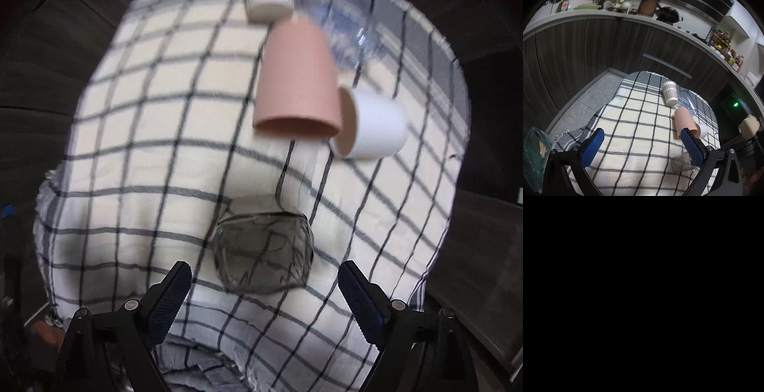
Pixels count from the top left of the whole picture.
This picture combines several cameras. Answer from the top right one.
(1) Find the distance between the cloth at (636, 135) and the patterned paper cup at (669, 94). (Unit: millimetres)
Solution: Somewhere around 215 mm.
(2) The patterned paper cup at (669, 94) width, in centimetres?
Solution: That'd be about 6.2 cm.
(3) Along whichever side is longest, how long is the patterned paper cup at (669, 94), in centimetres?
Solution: About 11.7 cm.
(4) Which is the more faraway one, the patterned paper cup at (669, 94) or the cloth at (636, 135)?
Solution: I think the patterned paper cup.
